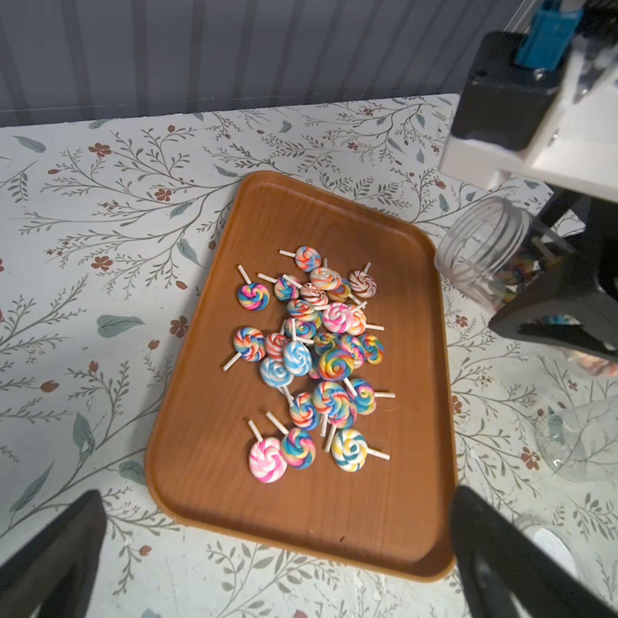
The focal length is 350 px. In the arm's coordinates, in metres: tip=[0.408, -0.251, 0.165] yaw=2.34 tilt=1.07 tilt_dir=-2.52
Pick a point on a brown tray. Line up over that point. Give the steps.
Brown tray: at (208, 498)
Going straight down, the gripper lands at: (214, 529)
Offset right in the picture ≈ -0.004 m
Offset up in the picture ≈ 0.015 m
Picture right, in the arm's axes = (cos(yaw), sin(yaw)) = (cos(2.34), sin(2.34)) = (-0.696, 0.718)
Picture up, in the arm's axes = (-sin(yaw), cos(yaw)) = (-0.718, -0.696)
Move = offset right · picture right + offset up · picture up = -0.004 · (-0.696, 0.718) + 0.015 · (-0.718, -0.696) = (-0.008, -0.013) m
Goal = tip + move = (0.408, -0.251) + (-0.008, -0.013) = (0.400, -0.264) m
Distance to move = √((-0.008)² + (-0.013)²) = 0.015 m
Lined up before the move (within 0.02 m)? 0.015 < 0.02, so yes
